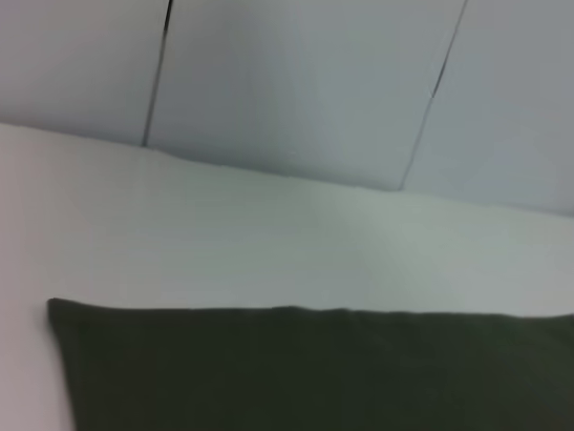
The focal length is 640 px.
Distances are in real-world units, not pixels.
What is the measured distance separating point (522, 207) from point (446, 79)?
0.293 m

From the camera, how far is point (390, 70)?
907 millimetres

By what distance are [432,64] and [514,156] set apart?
233 millimetres

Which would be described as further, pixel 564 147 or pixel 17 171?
pixel 564 147

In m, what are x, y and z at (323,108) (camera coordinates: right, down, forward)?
(0.052, -0.150, 0.900)

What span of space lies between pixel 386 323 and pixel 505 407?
12.0 cm

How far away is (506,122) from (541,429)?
63.7 cm

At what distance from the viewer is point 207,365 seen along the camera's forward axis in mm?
436

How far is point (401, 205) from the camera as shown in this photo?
36.36 inches

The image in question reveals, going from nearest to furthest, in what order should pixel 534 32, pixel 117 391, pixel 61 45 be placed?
pixel 117 391 < pixel 61 45 < pixel 534 32

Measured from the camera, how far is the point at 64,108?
0.808 m

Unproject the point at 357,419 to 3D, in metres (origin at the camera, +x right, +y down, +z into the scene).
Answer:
(0.046, 0.135, 0.425)

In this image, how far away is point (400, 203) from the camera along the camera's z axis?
0.935 meters

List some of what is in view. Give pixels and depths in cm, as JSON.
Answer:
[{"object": "dark flat panel", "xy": [331, 383], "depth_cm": 45.6}]

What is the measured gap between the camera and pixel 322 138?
91.7cm

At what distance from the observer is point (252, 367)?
44.9 cm

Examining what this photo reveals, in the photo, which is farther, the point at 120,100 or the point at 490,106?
the point at 490,106

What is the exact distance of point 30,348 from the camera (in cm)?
40.8
